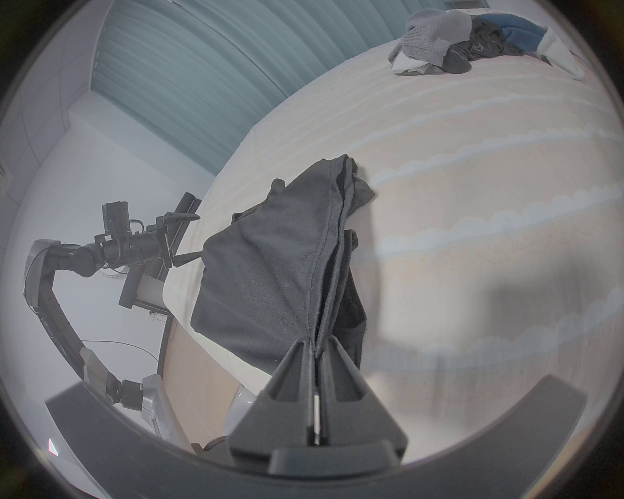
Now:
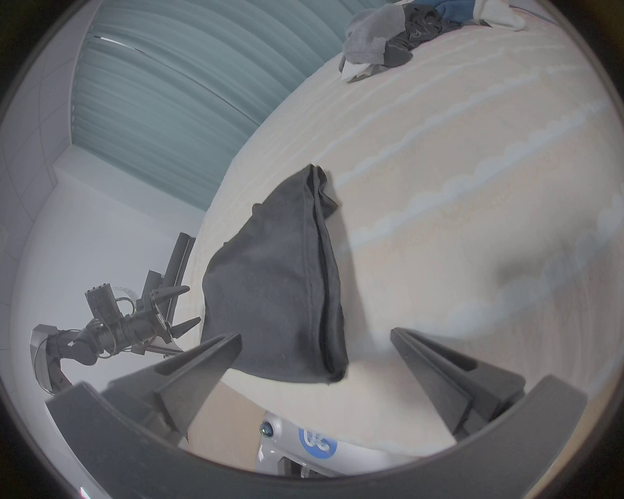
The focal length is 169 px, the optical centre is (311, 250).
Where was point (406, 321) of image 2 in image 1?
[429, 343]
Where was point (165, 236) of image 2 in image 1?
[170, 193]
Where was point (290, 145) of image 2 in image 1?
[323, 124]
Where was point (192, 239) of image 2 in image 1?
[197, 201]
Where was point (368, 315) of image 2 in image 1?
[392, 330]
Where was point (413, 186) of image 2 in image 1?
[461, 206]
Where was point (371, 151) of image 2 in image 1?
[420, 155]
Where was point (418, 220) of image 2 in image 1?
[461, 244]
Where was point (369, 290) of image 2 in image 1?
[397, 304]
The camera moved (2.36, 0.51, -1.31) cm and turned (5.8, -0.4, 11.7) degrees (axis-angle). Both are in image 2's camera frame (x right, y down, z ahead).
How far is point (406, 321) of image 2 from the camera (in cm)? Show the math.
Same point in image 1: (429, 343)
Lens distortion: too large to triangulate
Depth by eye ~ 8.2 cm
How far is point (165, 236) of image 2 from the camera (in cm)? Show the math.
Same point in image 1: (170, 193)
Lens distortion: too large to triangulate
Depth by eye ~ 195.1 cm
